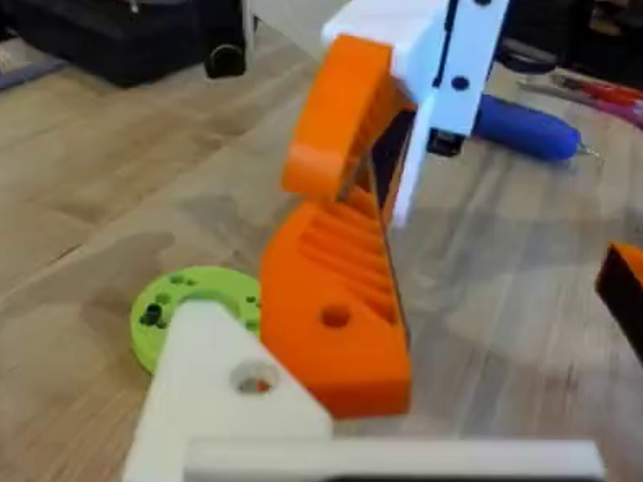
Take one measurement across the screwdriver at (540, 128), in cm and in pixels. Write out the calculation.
Real size ≈ 4.5 cm
Endpoints: (532, 155), (545, 113)
Size in the image = √((545 − 532)² + (155 − 113)²) = 44 px
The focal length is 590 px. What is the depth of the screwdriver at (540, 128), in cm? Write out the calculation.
Distance = focal length × real size ÷ size in the image = 590 × 4.5 ÷ 44 = 60.3 cm
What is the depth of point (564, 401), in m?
0.372
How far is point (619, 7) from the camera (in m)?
1.491
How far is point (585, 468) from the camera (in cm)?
8.2
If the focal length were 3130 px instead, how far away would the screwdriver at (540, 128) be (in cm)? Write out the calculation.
Distance = focal length × real size ÷ size in the image = 3130 × 4.5 ÷ 44 = 320.1 cm
